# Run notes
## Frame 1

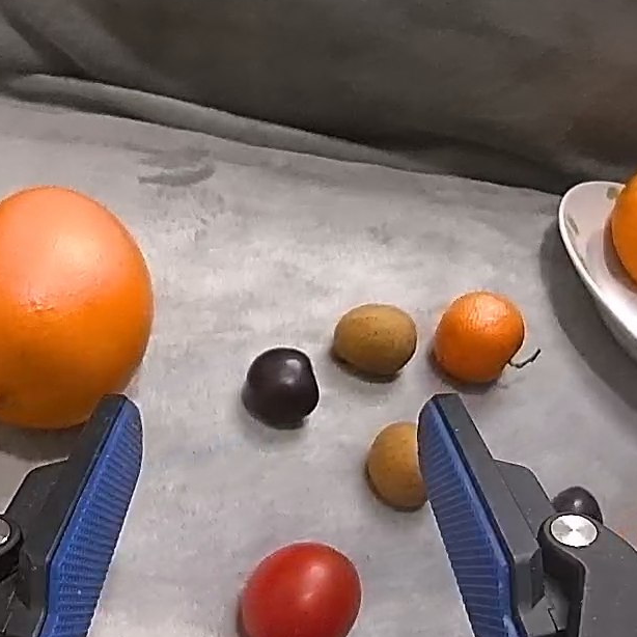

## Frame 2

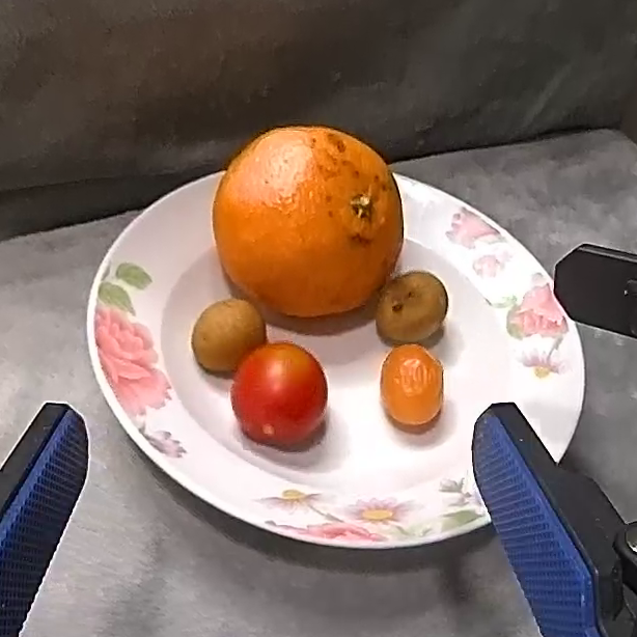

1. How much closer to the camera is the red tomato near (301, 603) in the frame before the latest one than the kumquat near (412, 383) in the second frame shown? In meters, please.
0.074 metres.
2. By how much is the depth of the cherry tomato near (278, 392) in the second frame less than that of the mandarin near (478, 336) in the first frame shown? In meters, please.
0.031 metres.
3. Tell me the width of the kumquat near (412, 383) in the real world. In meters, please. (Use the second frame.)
0.022 metres.
